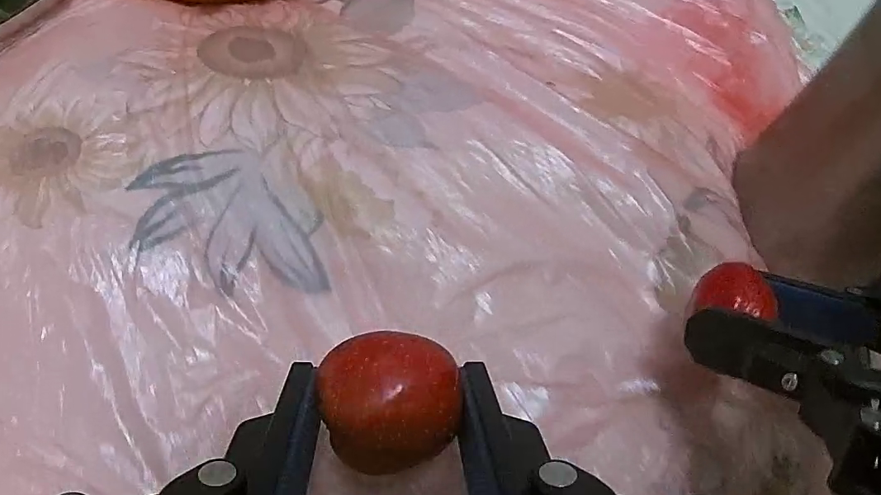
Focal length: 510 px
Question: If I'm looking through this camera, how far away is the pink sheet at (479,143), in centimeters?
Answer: 20.4

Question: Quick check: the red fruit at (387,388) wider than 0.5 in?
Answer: yes

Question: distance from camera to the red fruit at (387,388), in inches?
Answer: 3.9

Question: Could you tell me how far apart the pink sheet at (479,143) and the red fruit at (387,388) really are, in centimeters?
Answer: 13.3

